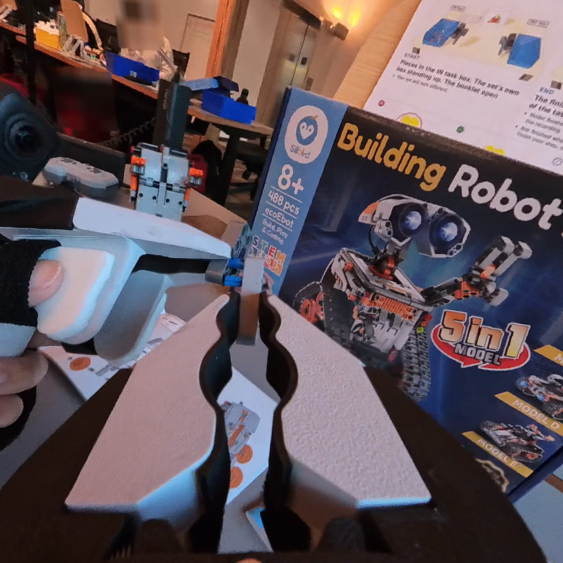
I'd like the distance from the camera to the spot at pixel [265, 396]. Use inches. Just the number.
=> 12.1
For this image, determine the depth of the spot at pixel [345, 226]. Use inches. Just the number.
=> 12.8
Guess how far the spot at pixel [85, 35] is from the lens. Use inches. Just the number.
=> 117.9
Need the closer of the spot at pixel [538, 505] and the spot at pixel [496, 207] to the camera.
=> spot at pixel [496, 207]
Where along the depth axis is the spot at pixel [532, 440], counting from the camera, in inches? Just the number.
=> 10.2
